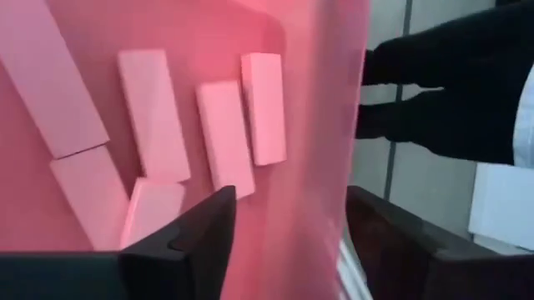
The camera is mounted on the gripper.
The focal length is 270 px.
Of the left or right border of the picture, which does the small pink block at 147,83 sit nearer to?
Answer: Left
Suppose the lens faces north horizontally: is the pink rectangular block at 36,58 more to the east or west of the image centre?
Answer: West
Tracing a straight line with your finger from the pink rectangular block at 36,58 toward the small pink block at 147,83, do you move left or right?
Answer: Right
